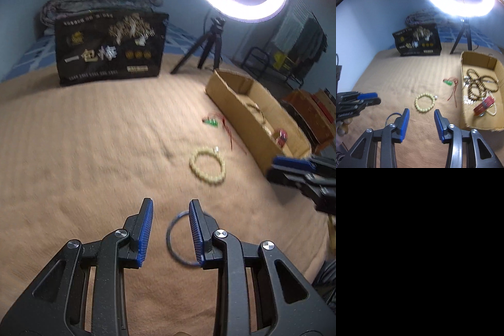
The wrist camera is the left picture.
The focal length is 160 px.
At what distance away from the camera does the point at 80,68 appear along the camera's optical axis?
0.25 metres

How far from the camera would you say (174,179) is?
21.4 cm

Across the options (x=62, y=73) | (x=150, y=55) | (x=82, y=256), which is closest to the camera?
(x=82, y=256)

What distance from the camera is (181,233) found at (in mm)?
180

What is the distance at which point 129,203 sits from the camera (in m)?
0.18

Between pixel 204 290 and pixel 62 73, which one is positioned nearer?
pixel 204 290

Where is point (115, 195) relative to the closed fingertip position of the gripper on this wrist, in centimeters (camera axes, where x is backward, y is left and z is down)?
(-5.3, 6.5, 0.2)

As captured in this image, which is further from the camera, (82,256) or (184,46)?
(184,46)

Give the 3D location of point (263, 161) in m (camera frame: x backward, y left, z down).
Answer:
(-0.254, -0.174, -0.010)

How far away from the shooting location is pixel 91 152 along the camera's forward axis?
0.20 meters

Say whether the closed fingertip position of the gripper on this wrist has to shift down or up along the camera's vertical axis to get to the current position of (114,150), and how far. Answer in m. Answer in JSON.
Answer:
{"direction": "up", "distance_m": 0.055}

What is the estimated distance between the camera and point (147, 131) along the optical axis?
0.25 meters

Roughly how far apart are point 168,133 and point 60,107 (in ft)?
0.67

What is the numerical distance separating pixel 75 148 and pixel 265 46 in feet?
7.10

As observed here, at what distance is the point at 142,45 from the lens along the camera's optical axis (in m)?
0.27

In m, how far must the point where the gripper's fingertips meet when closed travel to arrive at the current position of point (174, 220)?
0.06

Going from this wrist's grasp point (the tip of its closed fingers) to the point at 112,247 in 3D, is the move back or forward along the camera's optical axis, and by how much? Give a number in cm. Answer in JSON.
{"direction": "back", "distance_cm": 6.3}

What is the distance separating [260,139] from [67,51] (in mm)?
406

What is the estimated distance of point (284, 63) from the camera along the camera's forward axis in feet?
4.57

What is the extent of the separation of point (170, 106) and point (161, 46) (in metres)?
0.16

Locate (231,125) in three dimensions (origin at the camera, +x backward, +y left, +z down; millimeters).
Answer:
(-309, -134, -90)

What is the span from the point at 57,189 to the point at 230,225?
235mm

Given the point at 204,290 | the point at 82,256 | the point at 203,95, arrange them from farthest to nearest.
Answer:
the point at 203,95, the point at 204,290, the point at 82,256

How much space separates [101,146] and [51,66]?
1.154 ft

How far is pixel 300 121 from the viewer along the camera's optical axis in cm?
123.2

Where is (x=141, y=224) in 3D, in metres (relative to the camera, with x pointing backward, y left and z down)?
(-0.090, 0.015, 0.034)

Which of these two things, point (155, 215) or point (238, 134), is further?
point (238, 134)
